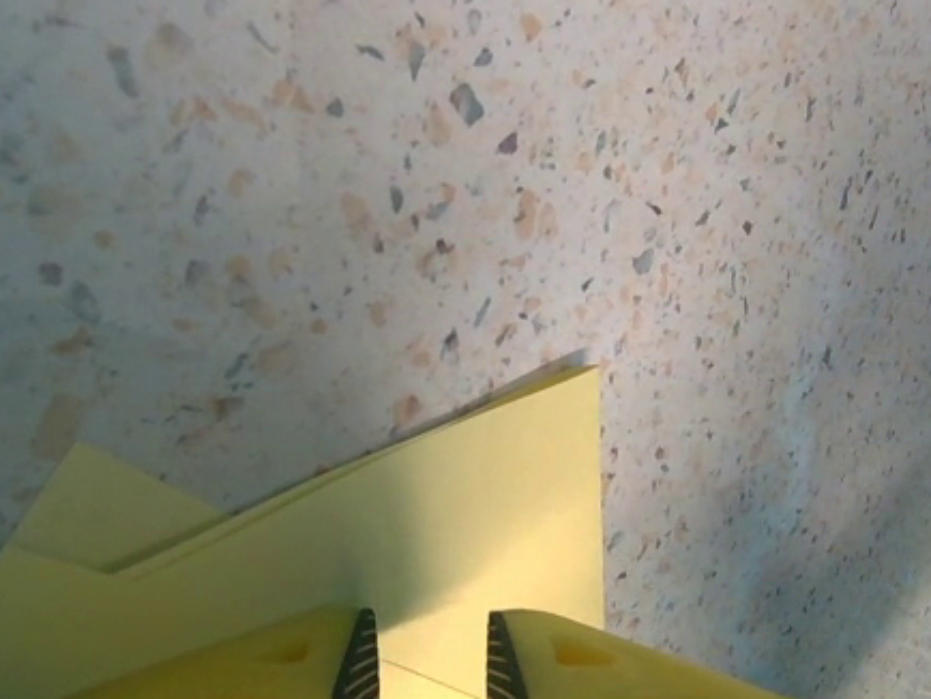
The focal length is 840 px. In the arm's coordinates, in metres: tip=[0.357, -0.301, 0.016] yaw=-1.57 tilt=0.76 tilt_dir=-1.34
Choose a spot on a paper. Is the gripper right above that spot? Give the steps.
Paper: pixel (419, 513)
Where the gripper would land: (399, 624)
Offset right in the image ≈ 0.003 m
Offset up in the image ≈ 0.014 m
Image right, in the arm's axes = (cos(yaw), sin(yaw)) = (cos(-1.57), sin(-1.57)) = (0.001, -1.000)
Image up, in the arm's axes = (-sin(yaw), cos(yaw)) = (1.000, 0.001)
Move = offset right × image right + offset up × image up = 0.003 × (0.001, -1.000) + 0.014 × (1.000, 0.001) = (0.014, -0.003) m
Goal = tip + move = (0.357, -0.301) + (0.014, -0.003) = (0.371, -0.304) m
Length of the move = √(0.014² + (-0.003)²) = 0.014 m
Lined up (within 0.02 m)? 0.014 < 0.02, so yes
